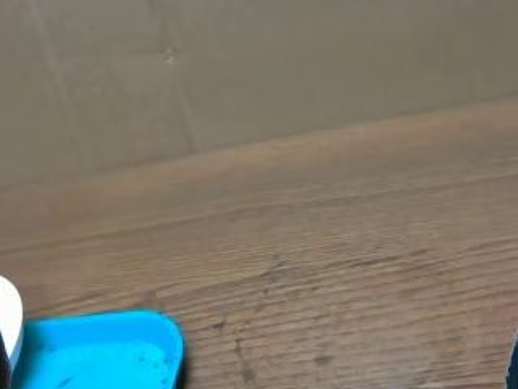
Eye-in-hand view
The blue tray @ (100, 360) lies roughly 12 inches from the fingertips.
